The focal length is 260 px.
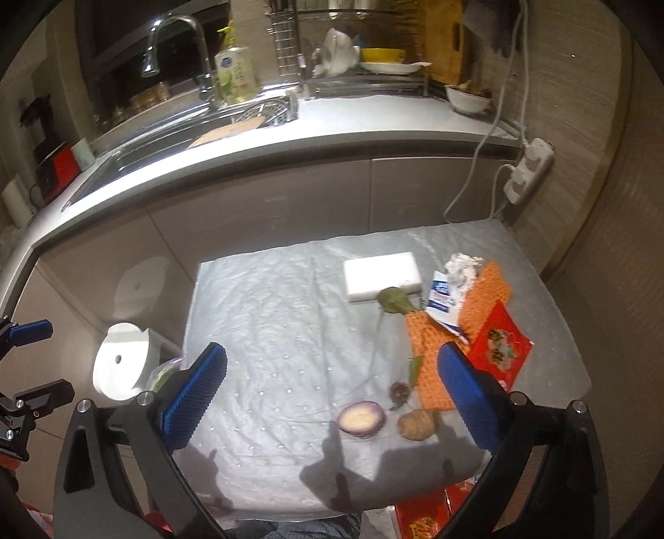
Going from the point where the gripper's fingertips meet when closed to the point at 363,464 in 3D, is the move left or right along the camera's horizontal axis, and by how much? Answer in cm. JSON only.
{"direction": "right", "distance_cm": 3.2}

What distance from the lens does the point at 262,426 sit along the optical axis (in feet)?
0.787

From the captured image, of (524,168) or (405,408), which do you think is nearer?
(405,408)

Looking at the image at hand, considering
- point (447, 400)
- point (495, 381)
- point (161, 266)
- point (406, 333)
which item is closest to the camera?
point (495, 381)

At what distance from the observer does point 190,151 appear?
1.288 feet

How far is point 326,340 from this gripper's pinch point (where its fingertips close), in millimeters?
183

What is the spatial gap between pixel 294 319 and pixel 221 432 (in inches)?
6.85

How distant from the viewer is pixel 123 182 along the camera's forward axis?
0.369 m

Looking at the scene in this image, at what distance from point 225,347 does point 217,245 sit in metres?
0.268

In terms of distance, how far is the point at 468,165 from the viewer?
0.424 m

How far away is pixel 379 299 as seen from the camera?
0.317m

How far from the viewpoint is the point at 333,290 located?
1.161ft

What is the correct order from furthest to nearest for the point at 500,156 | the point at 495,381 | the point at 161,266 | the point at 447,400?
1. the point at 161,266
2. the point at 500,156
3. the point at 447,400
4. the point at 495,381

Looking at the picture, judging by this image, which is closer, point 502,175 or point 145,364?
point 502,175

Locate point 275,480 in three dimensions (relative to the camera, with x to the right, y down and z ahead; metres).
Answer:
(-0.059, 0.219, 0.199)

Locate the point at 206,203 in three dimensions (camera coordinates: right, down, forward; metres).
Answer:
(-0.231, -0.128, 0.420)

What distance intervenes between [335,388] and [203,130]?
2.812ft

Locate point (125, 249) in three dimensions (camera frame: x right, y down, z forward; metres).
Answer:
(-0.479, -0.055, 0.451)

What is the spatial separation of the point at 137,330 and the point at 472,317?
0.886 m

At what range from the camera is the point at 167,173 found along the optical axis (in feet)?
1.143

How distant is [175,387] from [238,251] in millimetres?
480

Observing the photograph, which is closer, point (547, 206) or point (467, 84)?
point (547, 206)

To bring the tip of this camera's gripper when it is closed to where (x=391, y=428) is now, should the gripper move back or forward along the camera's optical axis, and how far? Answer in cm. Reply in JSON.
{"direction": "forward", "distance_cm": 10.2}

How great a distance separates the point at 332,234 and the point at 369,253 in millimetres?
154

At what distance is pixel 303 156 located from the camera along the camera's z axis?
387 mm

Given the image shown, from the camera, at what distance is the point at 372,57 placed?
0.501 m

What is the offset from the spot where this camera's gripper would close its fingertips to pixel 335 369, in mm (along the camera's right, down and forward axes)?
(3, 75, 152)
